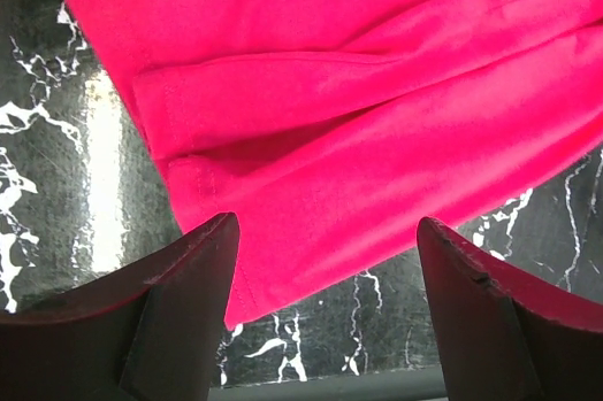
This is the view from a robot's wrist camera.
### By how much, and which way, is the cloth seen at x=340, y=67 off to the side of the gripper? Report lengths in cm.
right by 0.5 centimetres

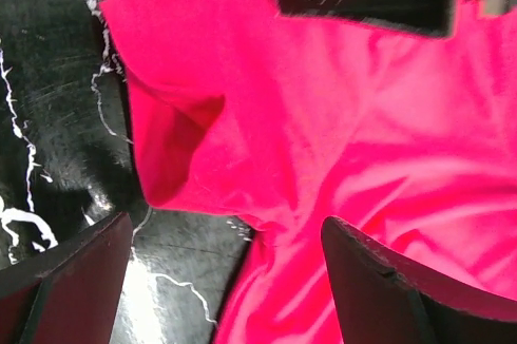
### By how much, and which way, is the cloth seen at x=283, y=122 off to the side of the gripper?
a) right by 2.9 centimetres
b) left by 2.9 centimetres
a) right by 2.9 centimetres

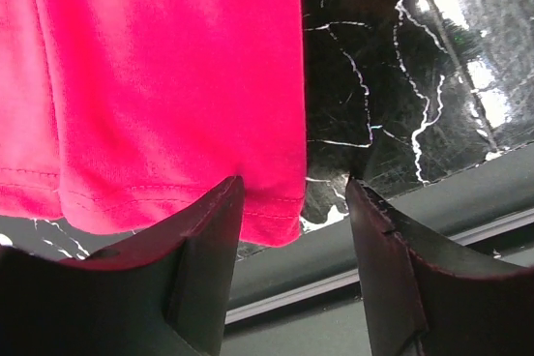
### By how much, and which way, is the pink cloth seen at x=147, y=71 off to the side of the gripper?
a) left by 5.4 centimetres
b) right by 5.4 centimetres
a) left by 5.4 centimetres

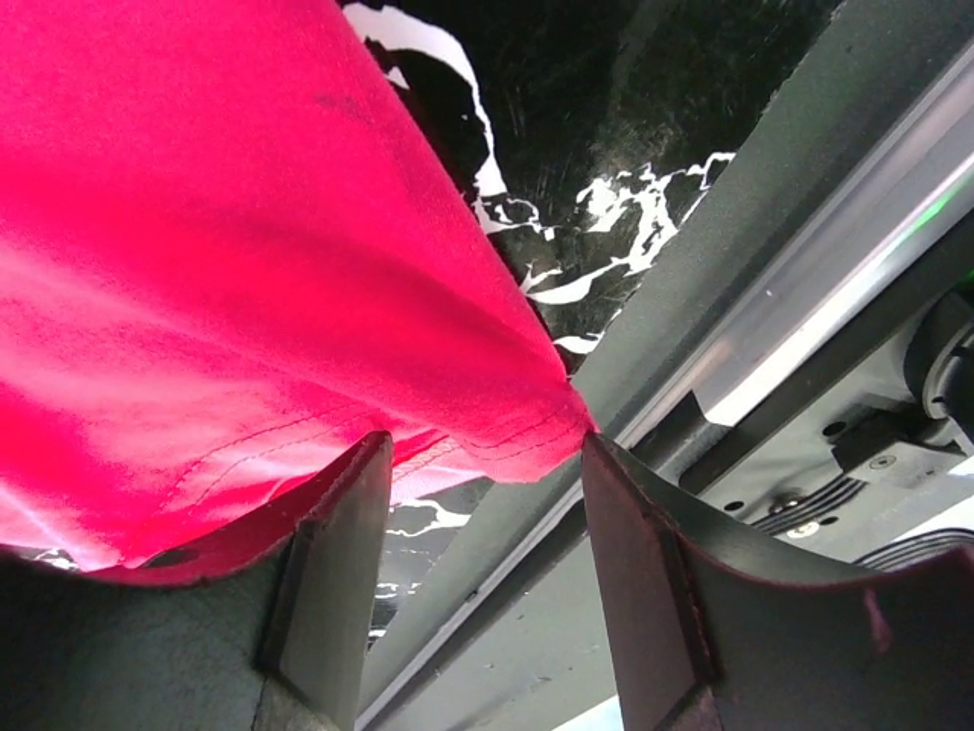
### By how much, and which way, is the cloth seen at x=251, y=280 off to the side of the gripper?
a) left by 4.4 centimetres
b) right by 4.4 centimetres
a) left by 4.4 centimetres

